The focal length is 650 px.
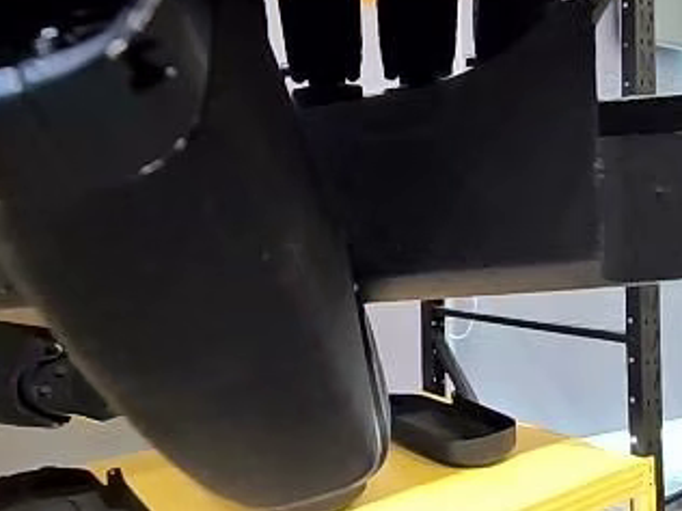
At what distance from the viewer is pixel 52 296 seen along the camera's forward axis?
0.221 ft

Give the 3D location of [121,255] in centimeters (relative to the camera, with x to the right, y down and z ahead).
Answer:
(-2.1, 0.0, 6.4)

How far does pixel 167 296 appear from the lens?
0.068m

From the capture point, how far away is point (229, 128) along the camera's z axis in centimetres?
6.1

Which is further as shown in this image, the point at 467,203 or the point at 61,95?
the point at 467,203

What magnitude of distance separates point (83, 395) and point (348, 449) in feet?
0.424

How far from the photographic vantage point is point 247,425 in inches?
3.26

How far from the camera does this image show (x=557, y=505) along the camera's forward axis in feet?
2.302

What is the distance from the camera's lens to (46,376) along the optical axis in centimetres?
19.4

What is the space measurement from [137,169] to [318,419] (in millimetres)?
43

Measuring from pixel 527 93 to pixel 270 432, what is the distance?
0.055 m

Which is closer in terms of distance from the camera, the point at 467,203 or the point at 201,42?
the point at 201,42

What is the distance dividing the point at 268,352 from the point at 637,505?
84.5cm

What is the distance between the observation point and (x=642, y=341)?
2.726ft

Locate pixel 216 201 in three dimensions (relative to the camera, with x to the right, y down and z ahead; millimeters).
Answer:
(-12, -5, 63)

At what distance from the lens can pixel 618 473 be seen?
767 mm

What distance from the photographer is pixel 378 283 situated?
0.091 meters

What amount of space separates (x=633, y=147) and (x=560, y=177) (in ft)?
0.042

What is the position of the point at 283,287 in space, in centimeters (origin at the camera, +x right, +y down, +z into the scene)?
(-0.6, 0.3, 7.2)
